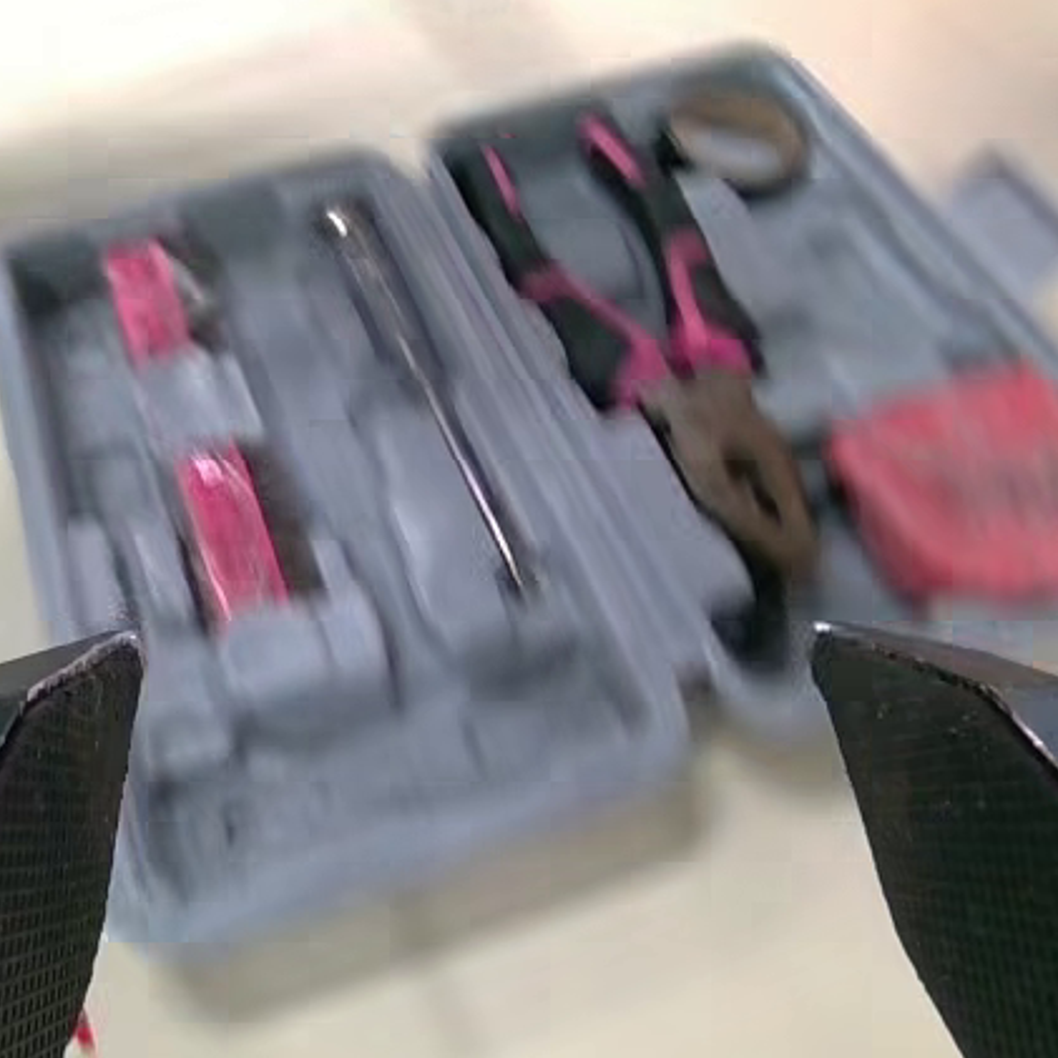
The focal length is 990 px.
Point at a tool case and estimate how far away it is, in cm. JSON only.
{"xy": [348, 737], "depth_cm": 20.3}
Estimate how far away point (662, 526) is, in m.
0.22
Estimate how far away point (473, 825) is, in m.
0.18
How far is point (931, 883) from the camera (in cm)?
8.1
